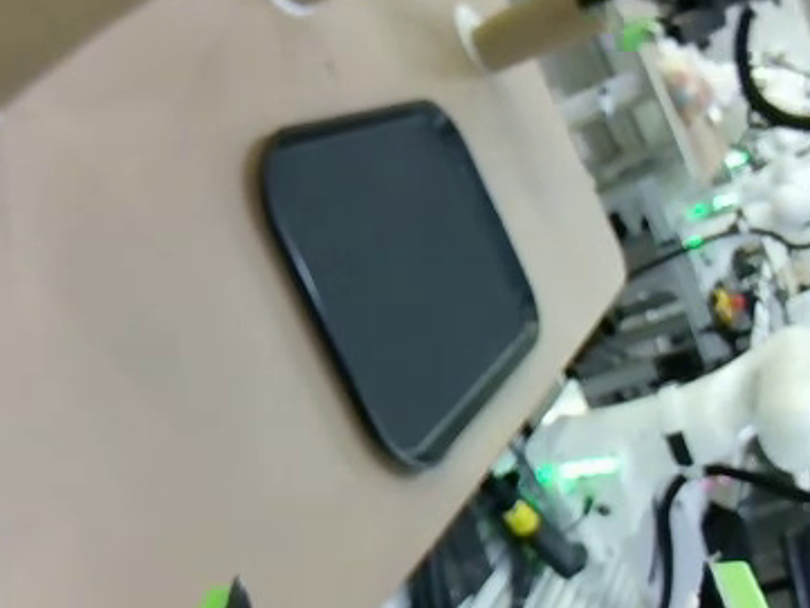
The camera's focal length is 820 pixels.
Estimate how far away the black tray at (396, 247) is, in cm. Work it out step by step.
Real span ≈ 26.1 cm
Edges: (337, 120), (474, 413)
Apparent span = √((474 - 337)² + (413 - 120)²) = 323 px
Distance = focal length · real span / apparent span = 820 · 26.1 / 323 = 66.3 cm
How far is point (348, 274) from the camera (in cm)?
58.9
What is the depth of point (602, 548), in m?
1.08
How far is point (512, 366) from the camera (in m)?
0.74
